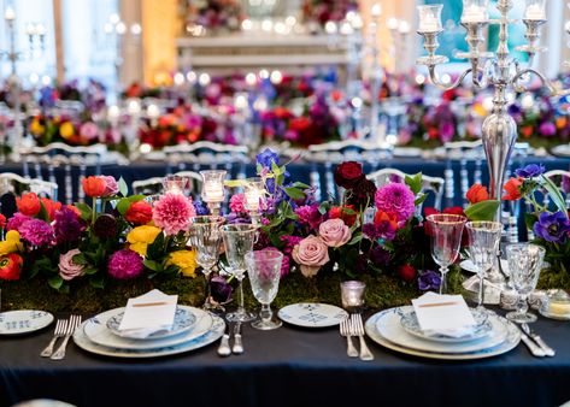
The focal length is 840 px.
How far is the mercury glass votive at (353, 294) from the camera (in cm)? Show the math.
Edges: (352, 280), (352, 312)
Real span across the line of sight ≈ 7.6 cm
Span in the image = 312 − 280 = 32 px
Distance = focal length × real span ÷ span in the image = 840 × 7.6 ÷ 32 = 199.5 cm
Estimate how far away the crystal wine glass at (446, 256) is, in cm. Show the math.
Edges: (443, 213), (443, 293)
Real span across the line of sight ≈ 18.0 cm
Span in the image = 293 − 213 = 80 px
Distance = focal length × real span ÷ span in the image = 840 × 18.0 ÷ 80 = 189.0 cm
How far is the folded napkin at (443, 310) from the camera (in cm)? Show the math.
Edges: (414, 311), (473, 316)
Real span across the line of sight ≈ 12.4 cm
Span in the image = √((473 − 414)² + (316 − 311)²) = 59 px
Distance = focal length × real span ÷ span in the image = 840 × 12.4 ÷ 59 = 176.5 cm
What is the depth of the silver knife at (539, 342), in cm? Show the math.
Edges: (520, 324), (552, 356)
Real span across the line of sight ≈ 9.5 cm
Span in the image = √((552 − 520)² + (356 − 324)²) = 45 px
Distance = focal length × real span ÷ span in the image = 840 × 9.5 ÷ 45 = 177.3 cm
